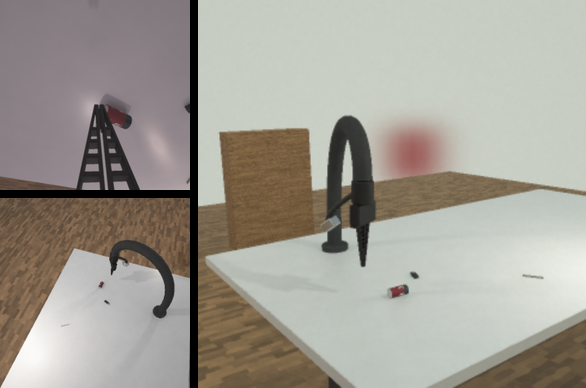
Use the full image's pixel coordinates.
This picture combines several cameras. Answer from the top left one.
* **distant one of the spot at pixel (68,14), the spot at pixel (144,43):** the spot at pixel (144,43)
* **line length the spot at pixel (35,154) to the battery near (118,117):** 22.2 cm
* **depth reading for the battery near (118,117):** 21.1 cm
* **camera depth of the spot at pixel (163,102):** 22.7 cm
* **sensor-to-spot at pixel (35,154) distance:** 30.0 cm
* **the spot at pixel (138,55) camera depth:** 17.6 cm
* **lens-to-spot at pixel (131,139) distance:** 28.4 cm
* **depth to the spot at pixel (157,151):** 31.6 cm
